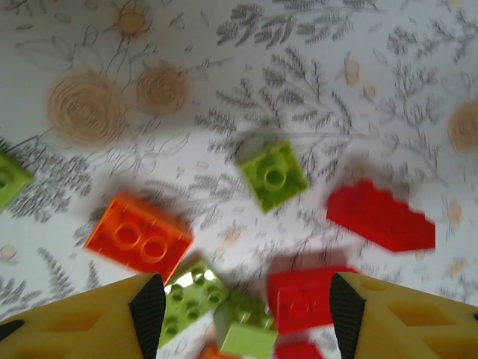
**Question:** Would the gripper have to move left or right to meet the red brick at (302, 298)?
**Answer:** Right

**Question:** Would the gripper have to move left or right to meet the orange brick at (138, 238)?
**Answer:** Left

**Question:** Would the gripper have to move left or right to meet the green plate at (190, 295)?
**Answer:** Left

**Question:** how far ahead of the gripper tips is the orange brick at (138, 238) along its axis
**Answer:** About 5.6 centimetres

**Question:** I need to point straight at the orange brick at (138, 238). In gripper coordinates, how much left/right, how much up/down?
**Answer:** 5.7 centimetres left and 2.3 centimetres down

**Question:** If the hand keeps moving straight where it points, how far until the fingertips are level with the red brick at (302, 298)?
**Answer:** About 6.2 centimetres

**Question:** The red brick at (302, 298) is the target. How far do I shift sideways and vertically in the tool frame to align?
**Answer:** 3.7 centimetres right and 7.5 centimetres down

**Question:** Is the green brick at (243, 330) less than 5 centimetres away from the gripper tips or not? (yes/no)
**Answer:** No

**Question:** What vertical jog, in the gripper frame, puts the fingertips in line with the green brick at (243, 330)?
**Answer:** 7.9 centimetres down

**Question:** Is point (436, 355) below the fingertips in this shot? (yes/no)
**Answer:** Yes

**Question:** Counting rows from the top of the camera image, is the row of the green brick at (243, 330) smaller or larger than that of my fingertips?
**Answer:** Larger

